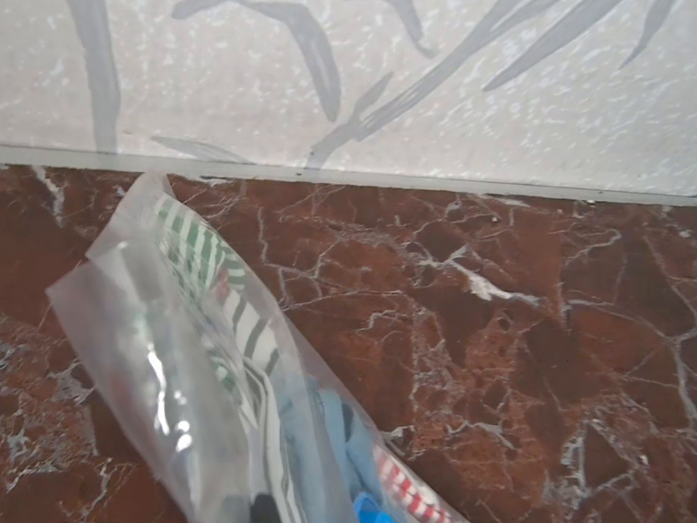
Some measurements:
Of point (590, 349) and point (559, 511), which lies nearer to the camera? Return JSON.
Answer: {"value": "point (559, 511)"}
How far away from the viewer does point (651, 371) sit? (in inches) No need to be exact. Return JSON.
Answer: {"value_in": 19}
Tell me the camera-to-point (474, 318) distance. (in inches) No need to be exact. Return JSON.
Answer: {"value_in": 18}
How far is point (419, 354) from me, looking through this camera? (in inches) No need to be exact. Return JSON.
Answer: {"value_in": 16}
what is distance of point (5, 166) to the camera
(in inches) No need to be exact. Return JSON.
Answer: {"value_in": 14}
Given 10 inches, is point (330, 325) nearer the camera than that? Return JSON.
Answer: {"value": false}
